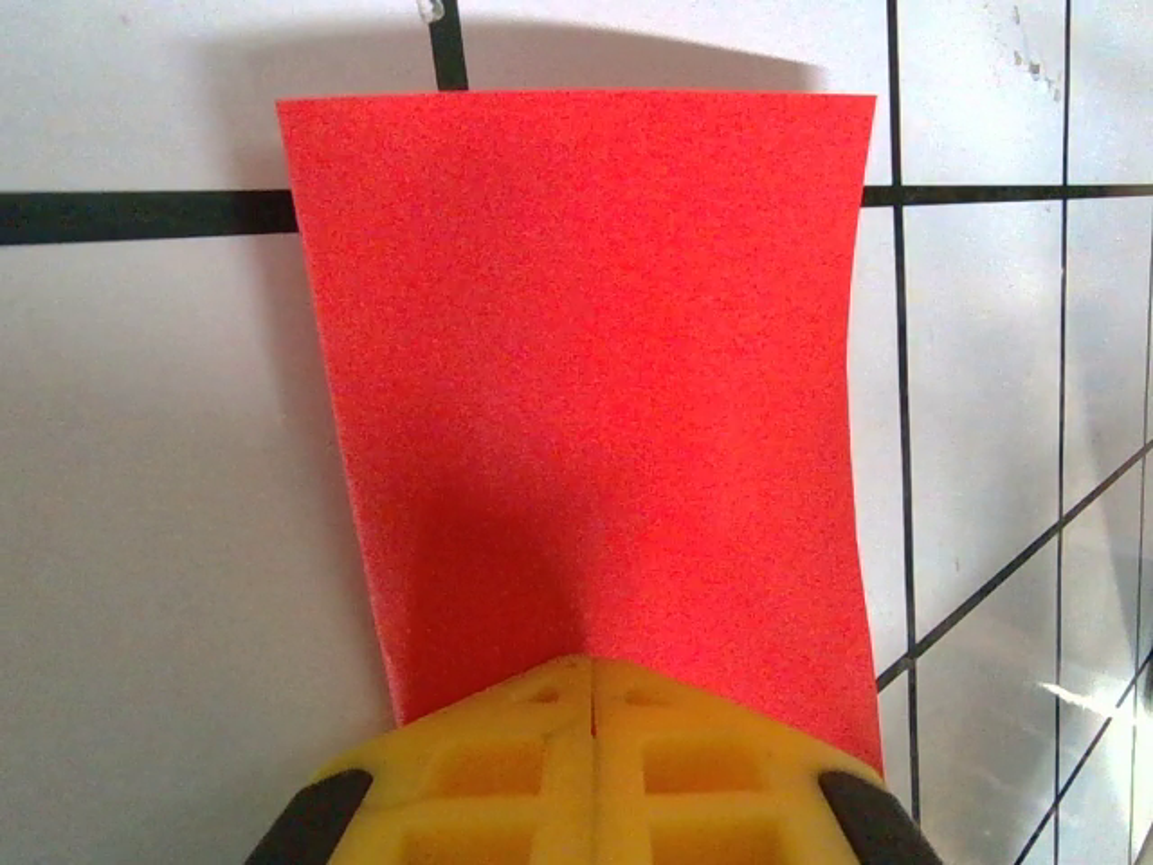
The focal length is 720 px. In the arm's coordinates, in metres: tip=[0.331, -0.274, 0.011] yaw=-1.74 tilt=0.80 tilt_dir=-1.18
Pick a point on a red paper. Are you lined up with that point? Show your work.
Red paper: pixel (582, 292)
Spot straight below the gripper: (573, 691)
Gap right in the picture ≈ -0.006 m
Gap up in the picture ≈ 0.051 m
Picture right, in the arm's axes = (cos(yaw), sin(yaw)) = (cos(-1.74), sin(-1.74)) = (-0.168, -0.986)
Picture up, in the arm's axes = (-sin(yaw), cos(yaw)) = (0.986, -0.168)
Move = gap right · picture right + gap up · picture up = -0.006 · (-0.168, -0.986) + 0.051 · (0.986, -0.168) = (0.051, -0.003) m
Goal = tip + move = (0.331, -0.274) + (0.051, -0.003) = (0.382, -0.277) m
Distance to move = √(0.051² + (-0.003)²) = 0.051 m
Lined up (within 0.02 m)? 0.051 ≥ 0.02, so no
